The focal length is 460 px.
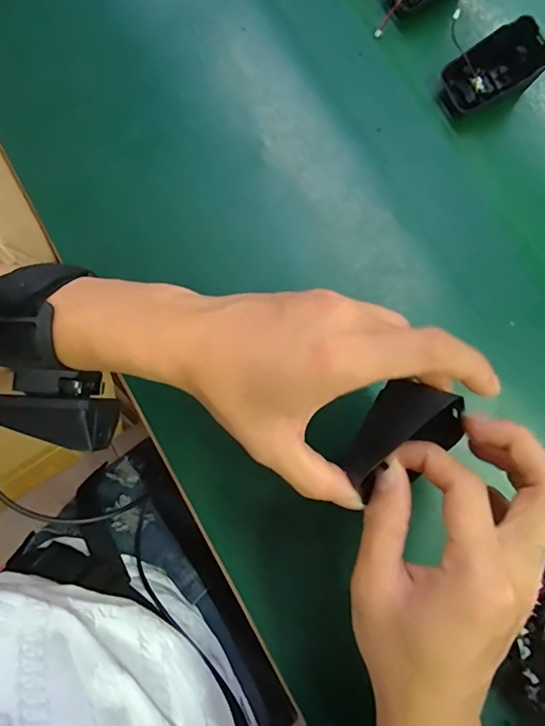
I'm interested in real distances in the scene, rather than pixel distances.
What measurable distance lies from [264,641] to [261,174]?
0.327m

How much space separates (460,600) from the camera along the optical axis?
193mm

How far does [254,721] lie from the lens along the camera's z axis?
38.6 cm

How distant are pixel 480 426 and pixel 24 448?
323mm

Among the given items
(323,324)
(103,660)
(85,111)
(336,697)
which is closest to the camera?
(323,324)

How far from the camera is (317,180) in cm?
34.5

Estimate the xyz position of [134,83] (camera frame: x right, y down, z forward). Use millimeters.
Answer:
(-109, -222, 357)

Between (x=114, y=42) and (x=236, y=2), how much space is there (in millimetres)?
105

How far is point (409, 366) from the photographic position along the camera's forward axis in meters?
0.192

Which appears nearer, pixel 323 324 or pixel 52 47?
pixel 323 324

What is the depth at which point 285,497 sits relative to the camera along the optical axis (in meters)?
0.338

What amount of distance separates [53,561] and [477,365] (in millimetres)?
402

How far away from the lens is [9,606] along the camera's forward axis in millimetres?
311

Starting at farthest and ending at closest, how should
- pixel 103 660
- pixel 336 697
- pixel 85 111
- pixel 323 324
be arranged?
pixel 85 111
pixel 103 660
pixel 336 697
pixel 323 324

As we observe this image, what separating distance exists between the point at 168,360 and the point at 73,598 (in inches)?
10.40

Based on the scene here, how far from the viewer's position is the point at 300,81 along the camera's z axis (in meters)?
0.359

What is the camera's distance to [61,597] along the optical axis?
1.199 feet

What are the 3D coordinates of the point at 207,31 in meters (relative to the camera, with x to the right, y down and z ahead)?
(-0.052, -0.267, 0.361)

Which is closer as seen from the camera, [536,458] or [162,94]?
[536,458]

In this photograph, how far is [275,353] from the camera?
0.642ft

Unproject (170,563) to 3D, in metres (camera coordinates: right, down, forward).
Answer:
(-0.088, 0.173, 0.408)

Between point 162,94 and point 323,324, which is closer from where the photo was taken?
point 323,324

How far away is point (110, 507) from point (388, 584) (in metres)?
0.305
